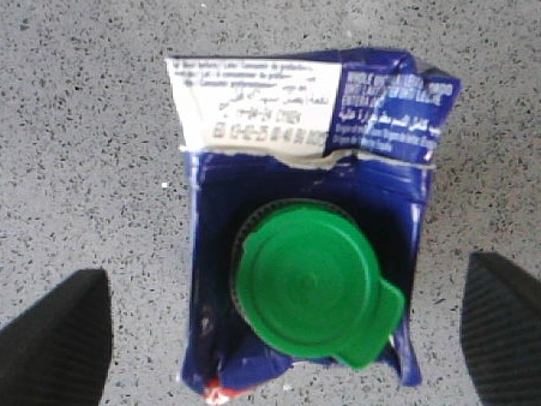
**For my lab report, what is the width of the green cap? A rough figure will do.**
4 cm

**Checking: how far is the green cap seen at column 311, row 294 from the carton seen at column 316, row 155? A rough figure will do.**
3 cm

